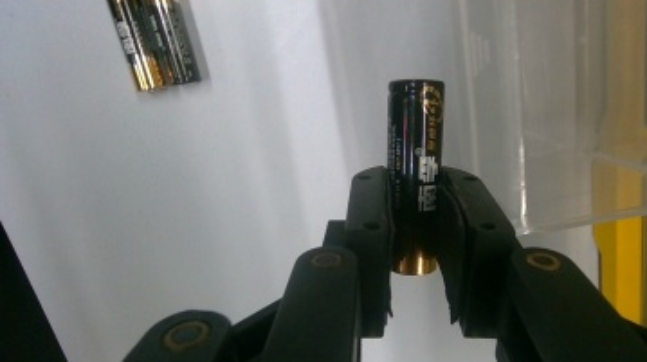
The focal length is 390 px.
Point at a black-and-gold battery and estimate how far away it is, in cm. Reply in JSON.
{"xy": [173, 47], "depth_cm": 18.1}
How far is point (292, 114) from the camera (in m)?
0.208
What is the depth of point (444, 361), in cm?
26.3
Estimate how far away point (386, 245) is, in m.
0.078
